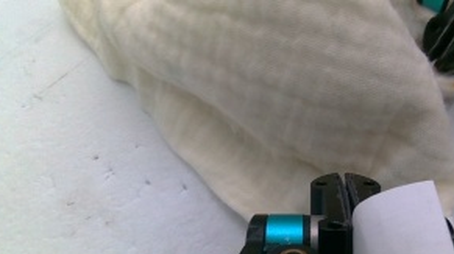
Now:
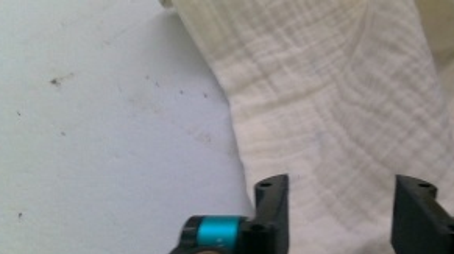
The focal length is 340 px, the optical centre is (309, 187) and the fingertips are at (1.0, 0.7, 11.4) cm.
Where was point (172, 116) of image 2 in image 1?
[132, 230]
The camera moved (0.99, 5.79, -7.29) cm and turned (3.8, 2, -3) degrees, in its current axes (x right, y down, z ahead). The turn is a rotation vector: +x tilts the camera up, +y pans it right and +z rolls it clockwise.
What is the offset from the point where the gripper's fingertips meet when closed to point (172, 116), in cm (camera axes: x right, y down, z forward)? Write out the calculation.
Match in image 1: (132, 230)
Lens distortion: small
Without the rotation = (132, 230) rotated by (-3.8, -2, 3) degrees = (112, 244)
Parallax in y = 244 - 116 = 128 px
Pixels from centre = 244 - 187 = 57 px
Depth = (focal length * move down - pixels from centre * move ahead) / parallax = (340 * 5.79 - 57 * (-7.29)) / 128 = (1968.6 - (-415.53)) / 128 = 2384.13 / 128 = 18.6 cm
Right of the camera = (x - centre x) * depth / focal length = (172 - 309) * 18.6 / 340 = -7.5 cm
Down from the camera = (y - centre y) * depth / focal length = (116 - 187) * 18.6 / 340 = -3.9 cm
From the fingertips = (right, down, depth) - fingertips = (-7.5, -3.9, 18.6) - (1.0, 0.7, 11.4) = (-8.5, -4.6, 7.2) cm
Between the fingers? no
